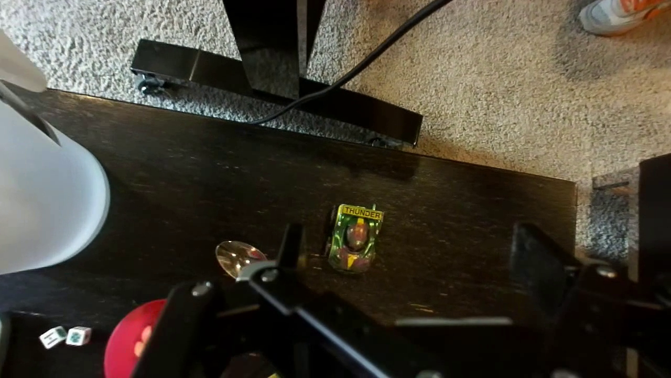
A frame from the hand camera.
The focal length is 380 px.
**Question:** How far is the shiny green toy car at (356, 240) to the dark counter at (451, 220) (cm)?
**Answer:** 13.3 centimetres

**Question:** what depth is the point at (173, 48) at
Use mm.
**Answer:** 847 millimetres

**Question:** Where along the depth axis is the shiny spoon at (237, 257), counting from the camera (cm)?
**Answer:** 45.0 centimetres

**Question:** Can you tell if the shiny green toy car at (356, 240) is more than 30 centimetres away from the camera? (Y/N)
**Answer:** Y

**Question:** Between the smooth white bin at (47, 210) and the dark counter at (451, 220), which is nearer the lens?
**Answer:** The smooth white bin

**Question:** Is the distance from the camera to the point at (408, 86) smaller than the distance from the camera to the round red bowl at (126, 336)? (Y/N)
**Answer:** N

